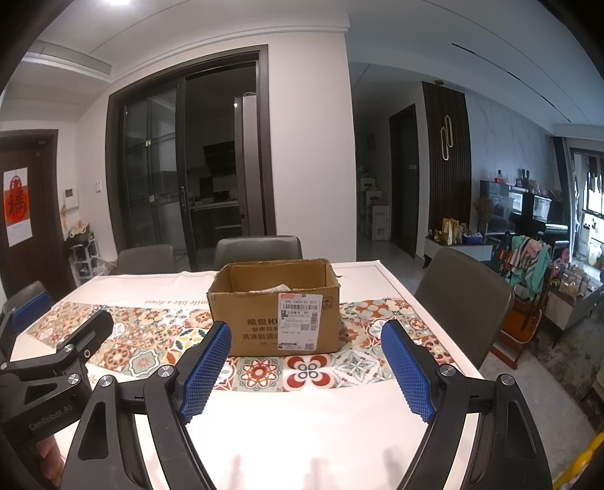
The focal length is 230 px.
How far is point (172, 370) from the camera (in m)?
0.07
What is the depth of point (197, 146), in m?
3.25
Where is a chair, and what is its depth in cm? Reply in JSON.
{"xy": [464, 297], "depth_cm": 48.9}
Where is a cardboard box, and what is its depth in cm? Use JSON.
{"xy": [273, 311], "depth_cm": 39.3}
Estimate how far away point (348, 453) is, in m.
0.23
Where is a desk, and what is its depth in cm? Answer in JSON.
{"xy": [302, 426], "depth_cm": 28.0}
